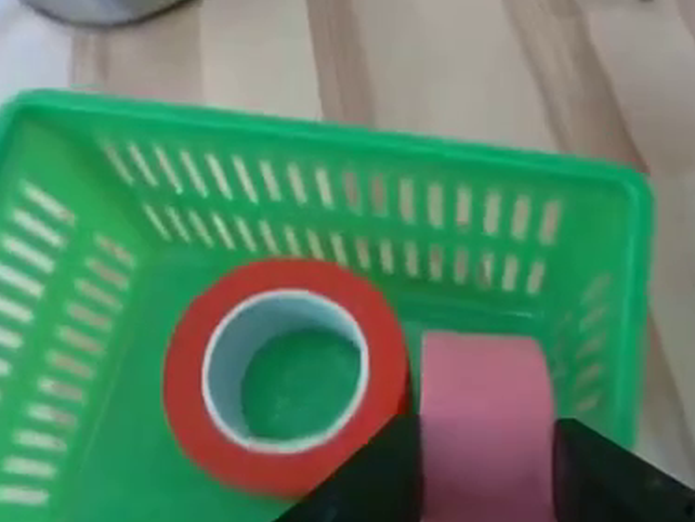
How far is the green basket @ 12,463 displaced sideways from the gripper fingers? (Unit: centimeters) 12.0 cm left
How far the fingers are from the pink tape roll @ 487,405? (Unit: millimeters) 7 mm
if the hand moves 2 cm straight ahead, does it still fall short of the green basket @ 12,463 yep
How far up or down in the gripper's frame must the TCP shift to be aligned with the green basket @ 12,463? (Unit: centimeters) 2.9 cm down
